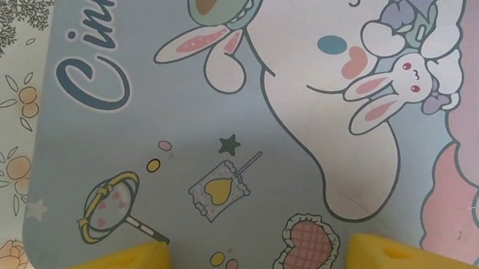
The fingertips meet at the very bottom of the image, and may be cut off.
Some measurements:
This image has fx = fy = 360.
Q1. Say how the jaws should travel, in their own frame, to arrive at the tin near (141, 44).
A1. Left 3.4 cm; up 4.9 cm; forward 3.1 cm

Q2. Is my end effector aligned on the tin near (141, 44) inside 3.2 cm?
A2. No

